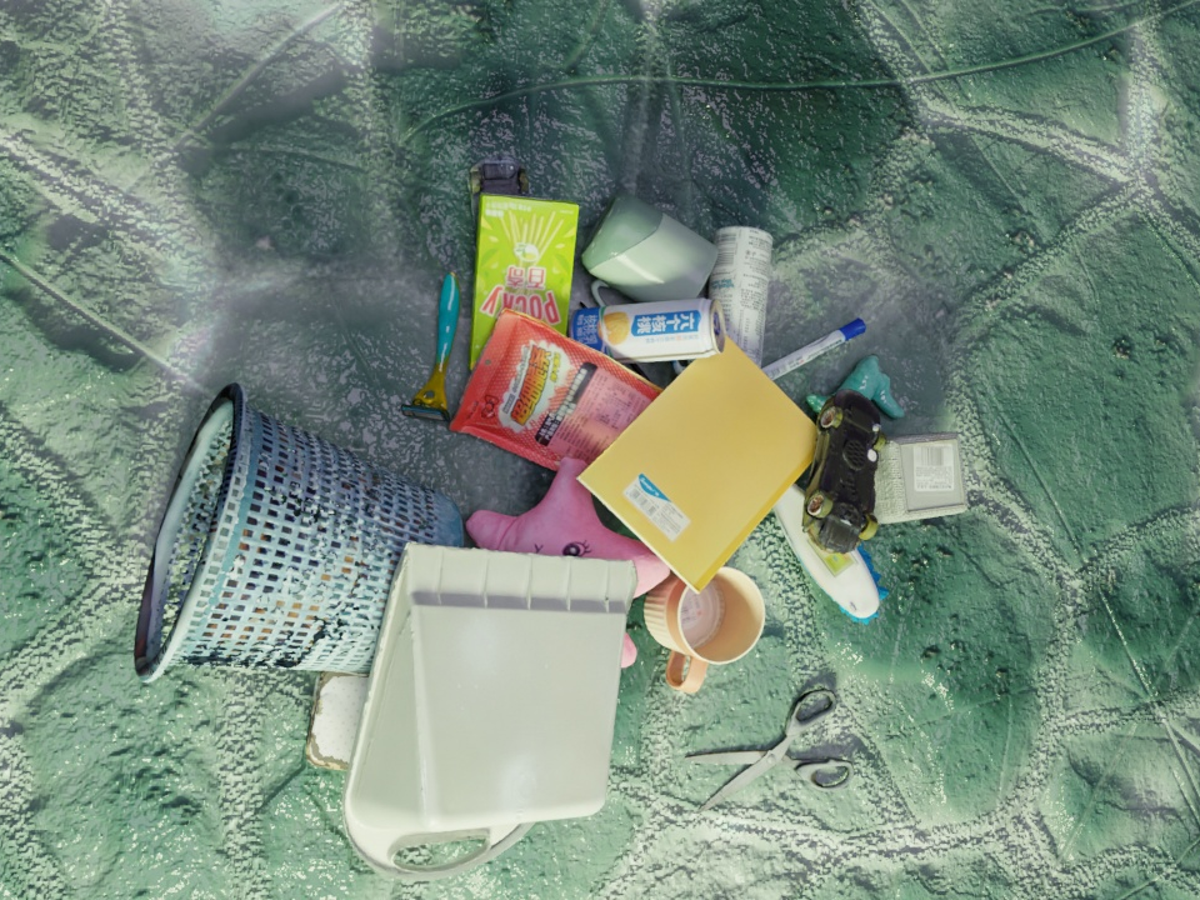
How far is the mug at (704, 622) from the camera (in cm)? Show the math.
Edges: (680, 578), (680, 691)
True size across the view ≈ 10.2 cm
Size in the image = 691 - 578 = 113 px
Focal length ≈ 1150 px
Depth = focal length · true size / size in the image = 1150 · 10.2 / 113 = 103.8 cm
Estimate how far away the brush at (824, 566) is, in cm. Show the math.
Edges: (864, 360), (862, 623)
True size across the view ≈ 24.9 cm
Size in the image = √((864 - 862)² + (623 - 360)²) = 263 px
Depth = focal length · true size / size in the image = 1150 · 24.9 / 263 = 108.9 cm
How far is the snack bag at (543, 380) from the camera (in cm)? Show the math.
Edges: (497, 317), (660, 392)
True size across the view ≈ 16.2 cm
Size in the image = √((660 - 497)² + (392 - 317)²) = 179 px
Depth = focal length · true size / size in the image = 1150 · 16.2 / 179 = 104.1 cm
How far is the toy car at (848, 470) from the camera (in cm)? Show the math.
Edges: (847, 389), (838, 553)
True size across the view ≈ 15.0 cm
Size in the image = √((847 - 838)² + (553 - 389)²) = 164 px
Depth = focal length · true size / size in the image = 1150 · 15.0 / 164 = 105.2 cm
